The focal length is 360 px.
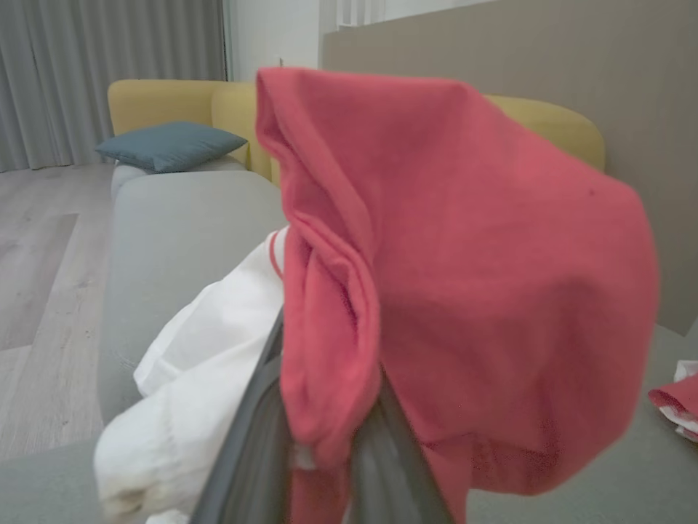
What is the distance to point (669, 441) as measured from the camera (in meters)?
0.372

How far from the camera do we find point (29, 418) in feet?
2.308

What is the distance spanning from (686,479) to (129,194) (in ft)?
4.427

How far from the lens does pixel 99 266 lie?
4.370 ft

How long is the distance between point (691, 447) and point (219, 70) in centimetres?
370.9

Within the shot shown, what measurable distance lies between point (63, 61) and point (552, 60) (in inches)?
132.91

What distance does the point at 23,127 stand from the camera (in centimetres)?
255.4

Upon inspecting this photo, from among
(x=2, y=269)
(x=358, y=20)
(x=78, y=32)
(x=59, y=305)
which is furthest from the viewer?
(x=78, y=32)

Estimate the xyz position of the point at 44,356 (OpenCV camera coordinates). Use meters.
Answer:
(-0.834, 0.260, 0.874)

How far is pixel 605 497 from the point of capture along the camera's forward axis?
1.010ft

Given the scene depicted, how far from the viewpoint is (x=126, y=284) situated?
61.5 cm

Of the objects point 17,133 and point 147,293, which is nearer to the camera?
point 147,293

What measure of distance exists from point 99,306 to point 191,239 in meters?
0.618

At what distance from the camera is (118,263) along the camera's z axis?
697mm

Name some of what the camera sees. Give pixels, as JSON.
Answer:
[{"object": "garment", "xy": [455, 277]}]

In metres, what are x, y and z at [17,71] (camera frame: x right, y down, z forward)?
(-2.493, -1.451, 2.420)

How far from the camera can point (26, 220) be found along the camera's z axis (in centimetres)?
170.0

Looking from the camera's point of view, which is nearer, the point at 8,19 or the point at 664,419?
the point at 664,419
